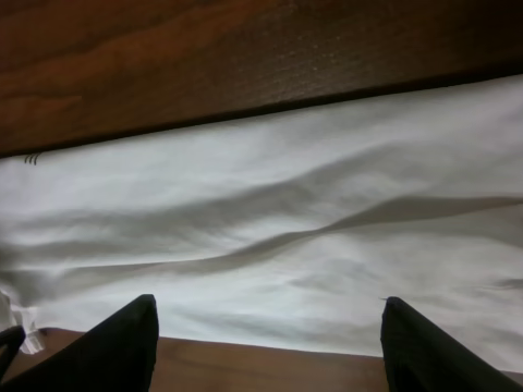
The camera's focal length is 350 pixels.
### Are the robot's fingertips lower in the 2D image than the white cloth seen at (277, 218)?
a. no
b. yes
b.

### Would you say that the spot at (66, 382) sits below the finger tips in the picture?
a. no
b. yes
b.

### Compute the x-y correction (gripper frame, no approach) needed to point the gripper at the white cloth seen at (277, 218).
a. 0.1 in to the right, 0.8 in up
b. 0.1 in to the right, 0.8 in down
b.

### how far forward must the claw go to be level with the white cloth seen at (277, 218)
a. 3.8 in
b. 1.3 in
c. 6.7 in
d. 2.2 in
a.

